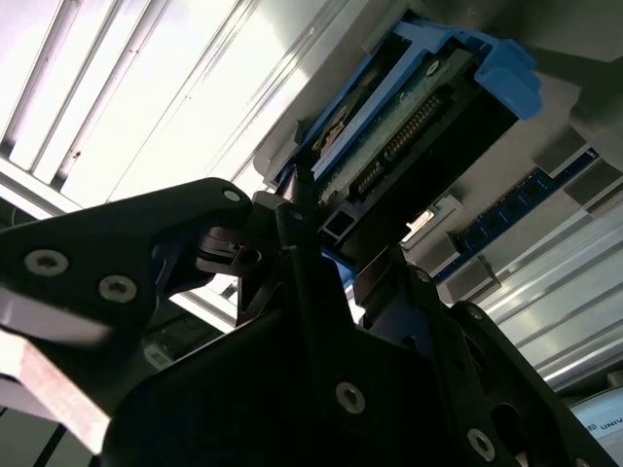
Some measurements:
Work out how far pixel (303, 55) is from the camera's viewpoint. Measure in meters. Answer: 0.241 m
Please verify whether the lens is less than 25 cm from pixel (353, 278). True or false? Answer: true
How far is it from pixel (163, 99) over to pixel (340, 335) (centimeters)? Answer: 23.9 cm
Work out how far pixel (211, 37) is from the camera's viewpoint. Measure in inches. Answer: 9.4 in
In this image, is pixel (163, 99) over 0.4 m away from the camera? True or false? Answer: false
